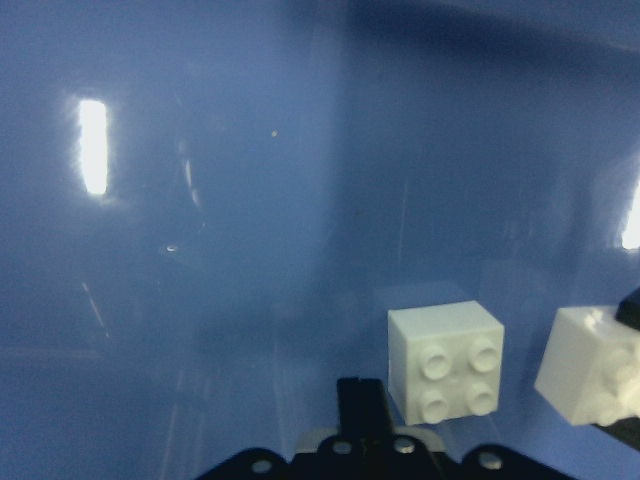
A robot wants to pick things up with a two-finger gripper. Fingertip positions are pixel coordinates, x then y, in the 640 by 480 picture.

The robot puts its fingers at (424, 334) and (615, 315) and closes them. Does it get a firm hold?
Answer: No

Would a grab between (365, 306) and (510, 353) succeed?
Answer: Yes

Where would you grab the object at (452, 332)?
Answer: [[358, 360], [507, 340]]

